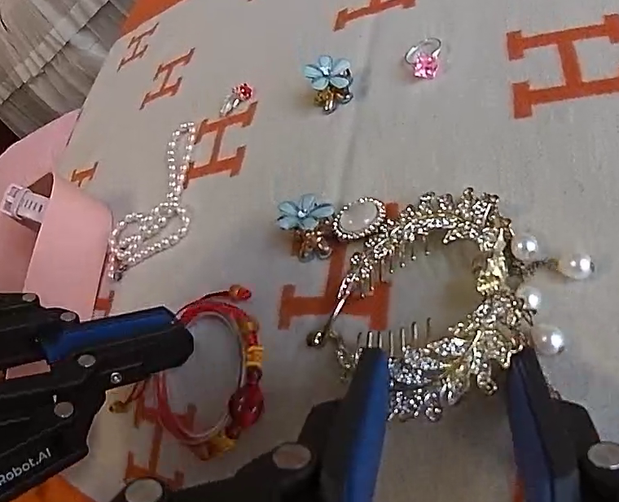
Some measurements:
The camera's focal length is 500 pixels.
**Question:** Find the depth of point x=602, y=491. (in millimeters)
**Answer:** about 62 millimeters

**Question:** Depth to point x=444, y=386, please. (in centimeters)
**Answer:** about 12.8 centimeters

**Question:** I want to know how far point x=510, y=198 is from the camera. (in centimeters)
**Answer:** about 14.4 centimeters

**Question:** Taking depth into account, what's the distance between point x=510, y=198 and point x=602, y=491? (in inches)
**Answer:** about 4.0 inches

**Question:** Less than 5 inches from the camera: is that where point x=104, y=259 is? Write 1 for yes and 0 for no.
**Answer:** 0

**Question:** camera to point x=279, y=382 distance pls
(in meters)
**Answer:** about 0.173 meters

